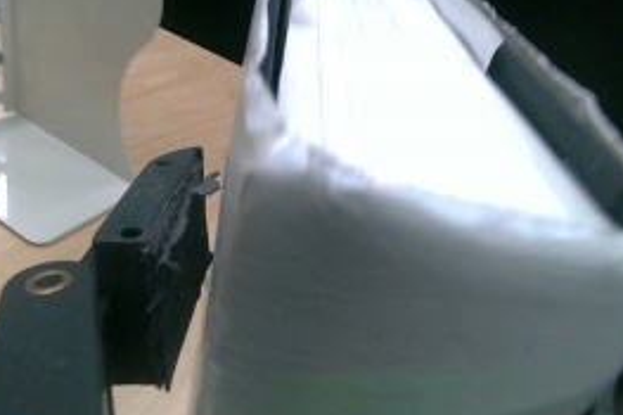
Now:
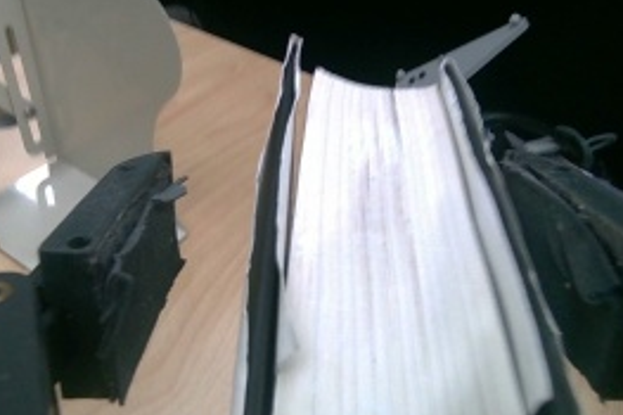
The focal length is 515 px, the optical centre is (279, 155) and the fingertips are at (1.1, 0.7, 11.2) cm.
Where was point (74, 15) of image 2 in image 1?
out of view
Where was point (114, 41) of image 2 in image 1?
out of view
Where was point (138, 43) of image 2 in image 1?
out of view
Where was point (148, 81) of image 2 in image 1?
[123, 31]
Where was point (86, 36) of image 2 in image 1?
out of view
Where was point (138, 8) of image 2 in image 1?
out of view
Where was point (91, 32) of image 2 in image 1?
out of view
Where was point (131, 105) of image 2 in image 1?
[101, 59]
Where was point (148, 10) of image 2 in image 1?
out of view
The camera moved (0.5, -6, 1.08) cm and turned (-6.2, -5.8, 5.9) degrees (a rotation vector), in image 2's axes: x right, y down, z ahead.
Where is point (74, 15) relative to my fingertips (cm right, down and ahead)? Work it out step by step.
In image 1: out of view, so can't triangulate
Depth by eye ≈ 30.5 cm
Right of the camera = (x - centre x) · depth / focal length = (74 - 279) · 30.5 / 515 = -12.1 cm
Down from the camera = (y - centre y) · depth / focal length = (15 - 155) · 30.5 / 515 = -8.3 cm
From the fingertips = (right, down, depth) - fingertips = (-12.1, -8.3, 30.5) - (1.1, 0.7, 11.2) = (-13.2, -9.0, 19.3) cm
Is that point where the fingertips would close? no
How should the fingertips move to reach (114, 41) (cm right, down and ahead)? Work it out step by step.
In image 1: out of view, so can't triangulate
Depth by eye ≈ 29.8 cm
Right of the camera = (x - centre x) · depth / focal length = (114 - 279) · 29.8 / 515 = -9.5 cm
Down from the camera = (y - centre y) · depth / focal length = (41 - 155) · 29.8 / 515 = -6.6 cm
From the fingertips = (right, down, depth) - fingertips = (-9.5, -6.6, 29.8) - (1.1, 0.7, 11.2) = (-10.6, -7.3, 18.6) cm
Is that point where the fingertips would close? no
